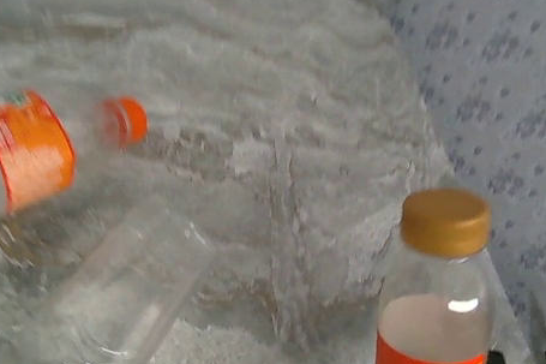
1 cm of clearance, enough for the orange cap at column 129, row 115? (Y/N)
N.
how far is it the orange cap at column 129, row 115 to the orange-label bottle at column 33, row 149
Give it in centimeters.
About 7.9 cm.
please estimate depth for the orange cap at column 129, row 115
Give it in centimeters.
About 30.2 cm.
